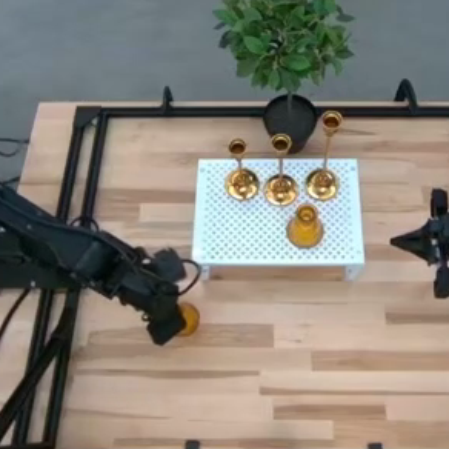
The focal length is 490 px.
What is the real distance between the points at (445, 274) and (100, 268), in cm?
54.1
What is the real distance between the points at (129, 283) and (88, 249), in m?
0.084
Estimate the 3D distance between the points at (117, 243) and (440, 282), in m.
0.514
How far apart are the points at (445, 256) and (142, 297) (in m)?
0.505
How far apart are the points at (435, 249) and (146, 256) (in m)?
0.506
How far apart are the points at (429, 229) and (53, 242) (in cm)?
60.3
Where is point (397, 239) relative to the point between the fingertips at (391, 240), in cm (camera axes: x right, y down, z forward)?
0.9, -0.4, -0.8
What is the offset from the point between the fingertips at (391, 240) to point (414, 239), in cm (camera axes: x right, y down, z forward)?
4.0, -0.4, -0.6
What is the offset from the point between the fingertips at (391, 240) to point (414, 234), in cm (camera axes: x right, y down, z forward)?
3.7, -1.3, -1.6
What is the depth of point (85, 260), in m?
0.706
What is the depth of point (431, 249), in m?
0.830
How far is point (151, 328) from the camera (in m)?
0.781
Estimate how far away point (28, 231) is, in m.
0.689
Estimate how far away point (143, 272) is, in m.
0.706
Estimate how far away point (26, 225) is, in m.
0.690
